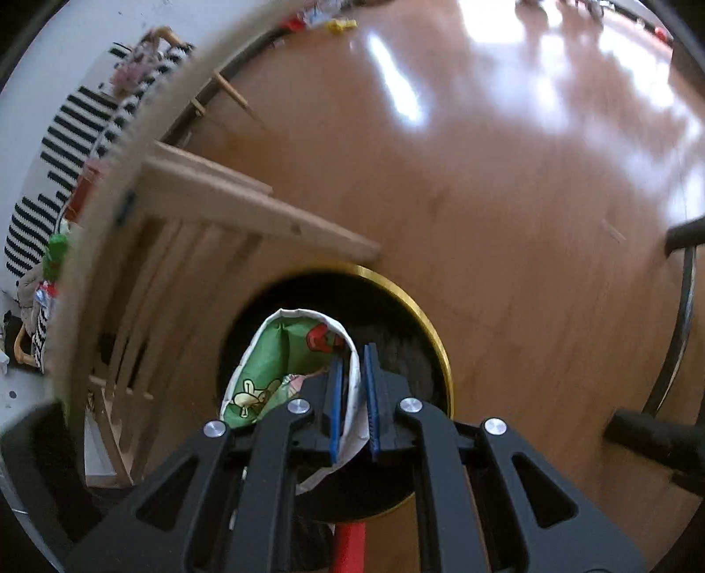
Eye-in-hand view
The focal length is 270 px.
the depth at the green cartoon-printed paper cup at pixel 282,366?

about 13.2 cm

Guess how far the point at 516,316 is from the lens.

about 38.7 cm

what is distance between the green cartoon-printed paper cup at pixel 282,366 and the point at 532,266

about 44.4 cm

